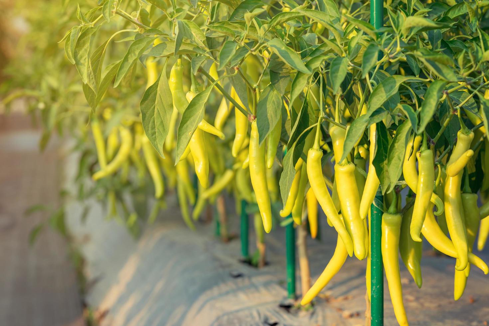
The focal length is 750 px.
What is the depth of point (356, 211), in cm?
71.7
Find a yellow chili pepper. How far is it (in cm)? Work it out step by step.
Pixel: (456, 201)
Edges: (457, 268), (459, 131)
Size in the image = sqrt((459 - 457)**2 + (268 - 131)**2) = 137 px
Actual size ~ 13.0 cm
Distance from the camera = focal length * actual size / size in the image = 750 * 13.0 / 137 = 71.2 cm
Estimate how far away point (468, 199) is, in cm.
75.6
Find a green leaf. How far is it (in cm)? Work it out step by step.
Pixel: (157, 111)
Edges: (160, 155), (165, 64)
Size in the image = sqrt((165 - 160)**2 + (155 - 64)**2) = 91 px
Actual size ~ 8.9 cm
Distance from the camera = focal length * actual size / size in the image = 750 * 8.9 / 91 = 73.4 cm
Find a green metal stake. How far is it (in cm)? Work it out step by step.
Pixel: (291, 258)
Edges: (290, 215), (292, 298)
Size in the image = sqrt((292 - 290)**2 + (298 - 215)**2) = 83 px
Actual size ~ 12.6 cm
Distance from the camera = focal length * actual size / size in the image = 750 * 12.6 / 83 = 113.9 cm
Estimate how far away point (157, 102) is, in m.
0.743
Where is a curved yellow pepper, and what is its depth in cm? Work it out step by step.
Pixel: (259, 177)
Edges: (240, 112), (267, 232)
Size in the image = sqrt((267 - 240)**2 + (232 - 112)**2) = 123 px
Actual size ~ 12.5 cm
Distance from the camera = focal length * actual size / size in the image = 750 * 12.5 / 123 = 76.2 cm
